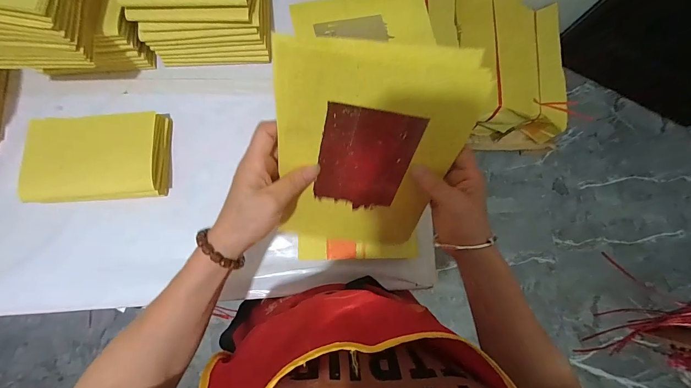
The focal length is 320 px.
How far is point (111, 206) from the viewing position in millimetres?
465

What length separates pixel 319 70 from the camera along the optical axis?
234mm

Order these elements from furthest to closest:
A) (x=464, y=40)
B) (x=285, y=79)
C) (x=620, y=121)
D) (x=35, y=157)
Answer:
(x=620, y=121), (x=464, y=40), (x=35, y=157), (x=285, y=79)

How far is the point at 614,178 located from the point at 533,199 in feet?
1.45

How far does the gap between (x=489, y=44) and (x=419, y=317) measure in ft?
3.58

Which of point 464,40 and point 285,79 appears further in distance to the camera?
point 464,40

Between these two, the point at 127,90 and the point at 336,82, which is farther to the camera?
the point at 127,90

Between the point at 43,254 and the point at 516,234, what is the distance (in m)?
1.56

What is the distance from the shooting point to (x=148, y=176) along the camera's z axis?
0.41m

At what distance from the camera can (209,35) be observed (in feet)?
1.45

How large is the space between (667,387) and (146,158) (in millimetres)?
2174

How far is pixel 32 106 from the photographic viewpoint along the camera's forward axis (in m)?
0.47

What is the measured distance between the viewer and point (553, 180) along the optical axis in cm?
150.0

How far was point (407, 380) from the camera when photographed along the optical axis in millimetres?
208

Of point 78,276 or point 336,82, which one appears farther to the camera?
point 78,276

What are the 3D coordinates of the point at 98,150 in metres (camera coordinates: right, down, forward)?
(-0.322, -0.057, 0.419)

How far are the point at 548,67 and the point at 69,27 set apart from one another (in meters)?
1.44

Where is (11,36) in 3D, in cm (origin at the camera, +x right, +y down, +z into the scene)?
(-35.5, -16.8, 34.2)

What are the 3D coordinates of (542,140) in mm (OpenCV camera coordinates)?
(795, -215, 1300)

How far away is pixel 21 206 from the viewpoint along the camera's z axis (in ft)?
1.44

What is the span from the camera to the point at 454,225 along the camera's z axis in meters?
0.30

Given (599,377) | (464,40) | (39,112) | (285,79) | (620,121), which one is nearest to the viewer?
(285,79)

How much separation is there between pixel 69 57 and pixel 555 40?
4.833ft
